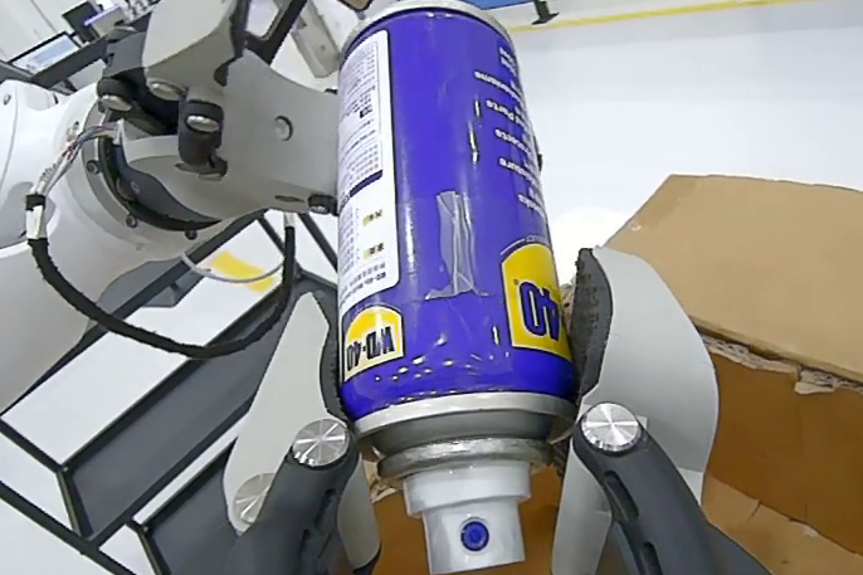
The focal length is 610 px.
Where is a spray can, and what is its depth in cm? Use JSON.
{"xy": [458, 378], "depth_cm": 9.5}
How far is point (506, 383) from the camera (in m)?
0.099
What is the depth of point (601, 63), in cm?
298.7
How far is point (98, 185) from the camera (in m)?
0.245
